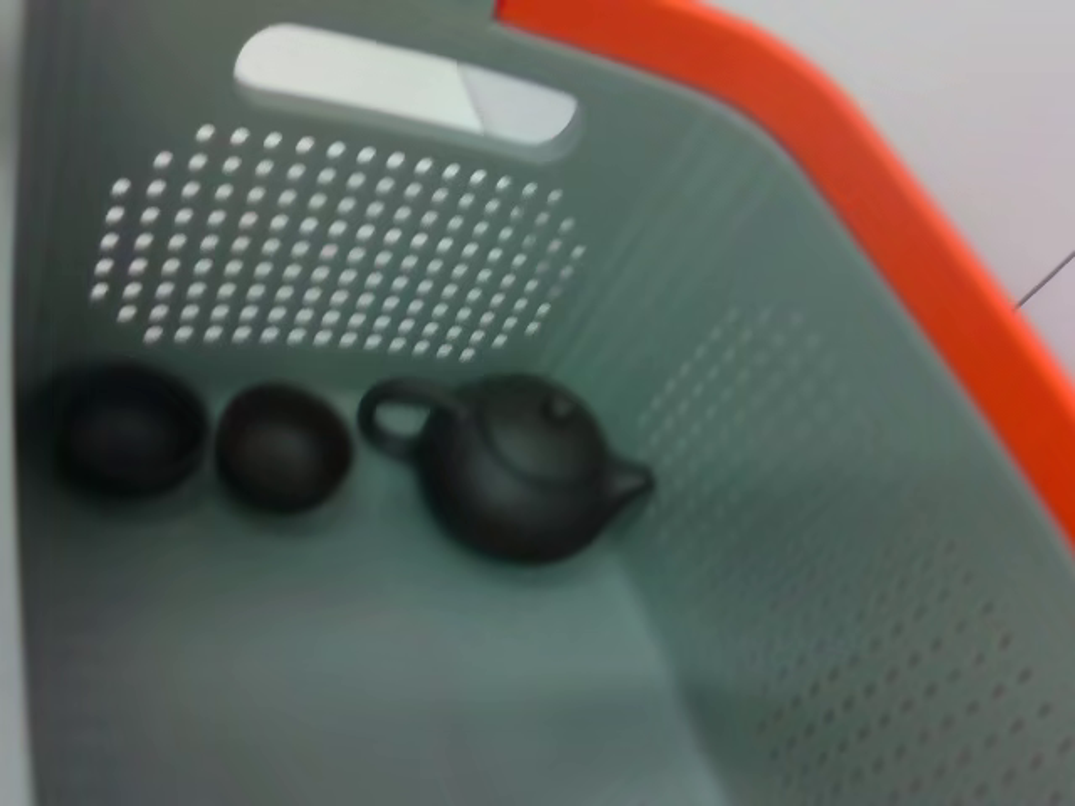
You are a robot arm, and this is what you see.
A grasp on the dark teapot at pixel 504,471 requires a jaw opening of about 8 cm.
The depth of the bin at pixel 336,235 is 35 cm.
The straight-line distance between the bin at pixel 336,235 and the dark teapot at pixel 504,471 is 10 cm.
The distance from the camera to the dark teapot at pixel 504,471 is 37 cm.
